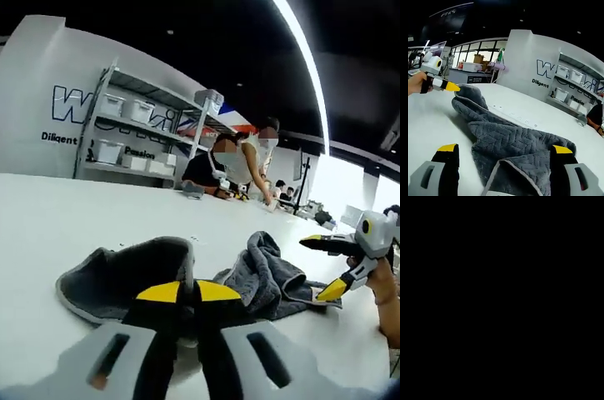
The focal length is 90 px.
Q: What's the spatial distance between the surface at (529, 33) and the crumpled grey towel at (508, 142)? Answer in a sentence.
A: Measured in 3D, the distance from the surface at (529, 33) to the crumpled grey towel at (508, 142) is 3.35 meters.
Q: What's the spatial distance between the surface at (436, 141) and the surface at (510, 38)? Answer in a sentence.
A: Measured in 3D, the distance from the surface at (436, 141) to the surface at (510, 38) is 3.43 meters.
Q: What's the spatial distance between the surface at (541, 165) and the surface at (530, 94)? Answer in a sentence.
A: Measured in 3D, the distance from the surface at (541, 165) to the surface at (530, 94) is 2.76 meters.
